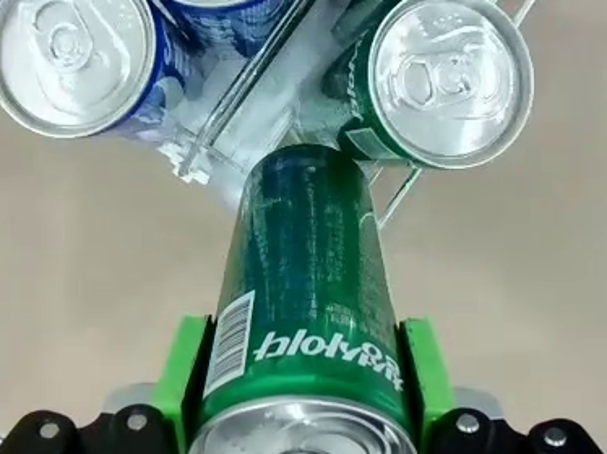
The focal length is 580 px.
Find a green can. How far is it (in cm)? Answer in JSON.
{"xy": [304, 448], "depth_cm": 10.8}
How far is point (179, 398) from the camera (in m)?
0.111
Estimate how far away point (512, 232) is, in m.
0.315
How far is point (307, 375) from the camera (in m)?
0.106
